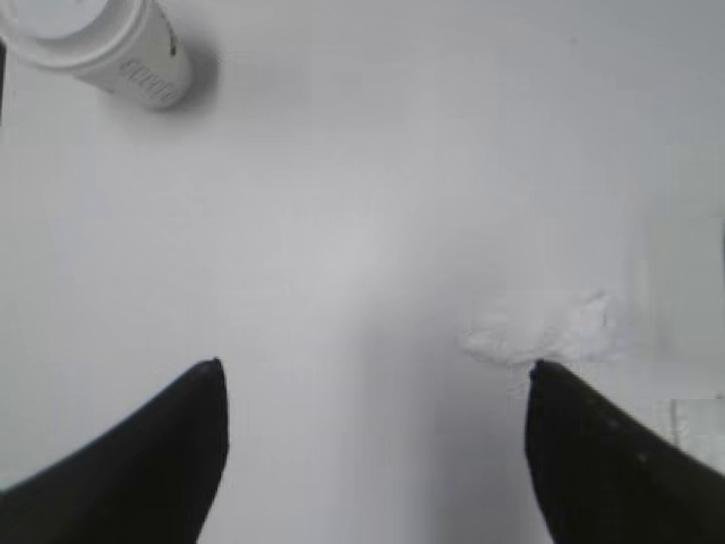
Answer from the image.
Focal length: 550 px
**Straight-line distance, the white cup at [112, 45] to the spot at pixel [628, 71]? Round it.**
33 centimetres

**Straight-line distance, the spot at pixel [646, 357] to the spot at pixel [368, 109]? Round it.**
25 centimetres

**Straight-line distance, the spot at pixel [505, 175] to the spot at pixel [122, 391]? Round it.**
30 centimetres

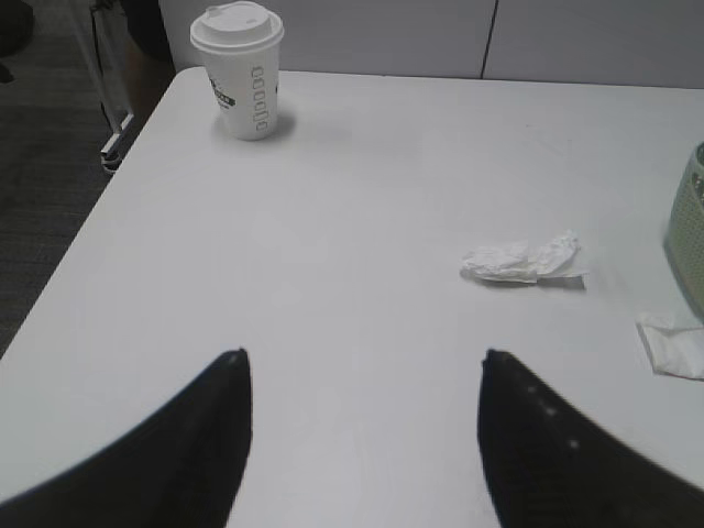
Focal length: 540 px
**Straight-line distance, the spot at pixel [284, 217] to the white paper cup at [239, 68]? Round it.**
15 centimetres

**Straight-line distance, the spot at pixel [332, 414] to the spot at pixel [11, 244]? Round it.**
121 centimetres

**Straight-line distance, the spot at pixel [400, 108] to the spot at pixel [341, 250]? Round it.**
23 centimetres

